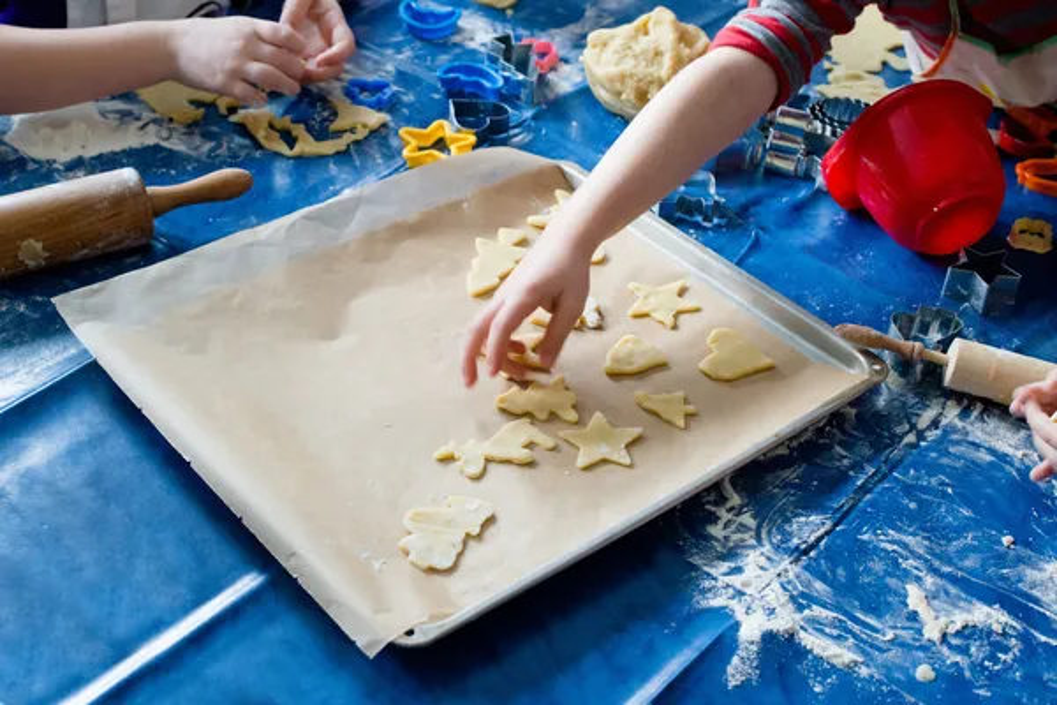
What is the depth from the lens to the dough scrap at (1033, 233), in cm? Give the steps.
Edge pixels: (1007, 235), (1053, 235)
Physical size parallel to the image plane ≈ 5.3 cm
Size in pixels = 1053 - 1007 = 46 px
Focal length ≈ 1010 px
Distance from the camera = focal length · physical size / size in pixels = 1010 · 5.3 / 46 = 116.4 cm
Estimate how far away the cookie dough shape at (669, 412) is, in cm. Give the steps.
Edge pixels: (635, 395), (687, 424)
Physical size parallel to the image plane ≈ 5.2 cm
Size in pixels = √((687 - 635)² + (424 - 395)²) = 60 px
Distance from the camera = focal length · physical size / size in pixels = 1010 · 5.2 / 60 = 87.5 cm
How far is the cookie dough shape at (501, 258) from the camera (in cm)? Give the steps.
Edge pixels: (524, 229), (470, 295)
Physical size parallel to the image plane ≈ 8.6 cm
Size in pixels = √((524 - 470)² + (295 - 229)²) = 85 px
Distance from the camera = focal length · physical size / size in pixels = 1010 · 8.6 / 85 = 102.2 cm
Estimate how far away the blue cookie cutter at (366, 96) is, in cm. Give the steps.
Edge pixels: (344, 84), (394, 98)
Physical size parallel to the image plane ≈ 6.7 cm
Size in pixels = √((394 - 344)² + (98 - 84)²) = 52 px
Distance from the camera = focal length · physical size / size in pixels = 1010 · 6.7 / 52 = 130.1 cm
